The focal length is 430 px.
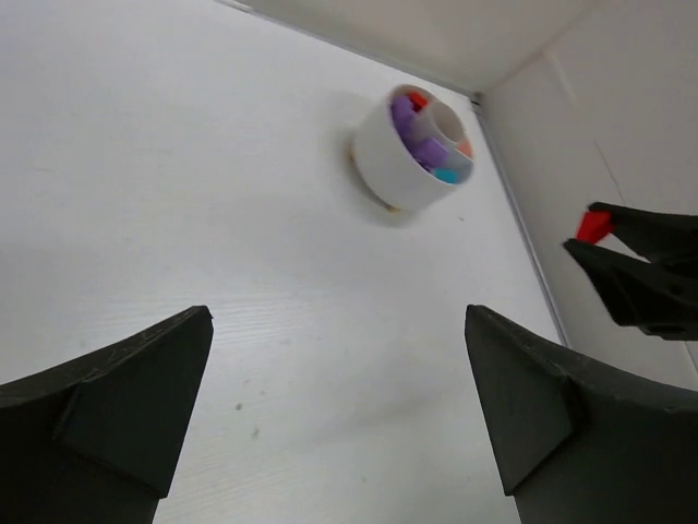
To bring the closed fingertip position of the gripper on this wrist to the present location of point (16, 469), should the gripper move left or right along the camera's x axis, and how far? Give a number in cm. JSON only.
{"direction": "left", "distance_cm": 4.6}

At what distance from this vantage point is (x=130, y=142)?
1.302 feet

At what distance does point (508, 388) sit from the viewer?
0.362 ft

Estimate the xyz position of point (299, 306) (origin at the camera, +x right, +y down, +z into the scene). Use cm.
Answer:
(-5.4, 3.9, 43.9)

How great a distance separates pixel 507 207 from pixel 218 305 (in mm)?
575

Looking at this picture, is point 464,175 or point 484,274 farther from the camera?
point 484,274

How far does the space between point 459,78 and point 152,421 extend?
0.898 metres

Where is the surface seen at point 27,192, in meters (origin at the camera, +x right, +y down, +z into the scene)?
(-0.255, -0.059, 0.332)

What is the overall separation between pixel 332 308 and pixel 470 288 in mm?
249

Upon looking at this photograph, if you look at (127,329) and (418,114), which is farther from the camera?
(418,114)

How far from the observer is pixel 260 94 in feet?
1.699

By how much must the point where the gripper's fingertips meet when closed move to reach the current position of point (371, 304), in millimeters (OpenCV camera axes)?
(28, 25, 348)

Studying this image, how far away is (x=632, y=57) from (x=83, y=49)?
0.797 metres

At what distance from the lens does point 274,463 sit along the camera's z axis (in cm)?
36.6

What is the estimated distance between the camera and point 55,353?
304mm

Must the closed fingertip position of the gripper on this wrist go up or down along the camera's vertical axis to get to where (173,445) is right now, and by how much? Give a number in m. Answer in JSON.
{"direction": "down", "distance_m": 0.034}

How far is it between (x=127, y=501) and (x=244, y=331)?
0.303 m

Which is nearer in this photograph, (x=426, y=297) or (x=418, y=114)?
(x=418, y=114)

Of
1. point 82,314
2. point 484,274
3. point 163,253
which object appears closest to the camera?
point 82,314

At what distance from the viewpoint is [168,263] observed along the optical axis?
376mm

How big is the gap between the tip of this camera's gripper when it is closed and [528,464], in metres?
0.075

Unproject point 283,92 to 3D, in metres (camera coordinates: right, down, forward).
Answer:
(-0.088, -0.224, 0.542)

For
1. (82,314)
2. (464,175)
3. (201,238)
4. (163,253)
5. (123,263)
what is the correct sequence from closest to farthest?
(82,314), (123,263), (163,253), (201,238), (464,175)

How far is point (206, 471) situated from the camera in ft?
1.094

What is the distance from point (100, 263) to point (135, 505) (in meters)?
0.295

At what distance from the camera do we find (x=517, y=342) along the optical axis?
0.105 m

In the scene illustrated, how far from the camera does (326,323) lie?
17.73 inches
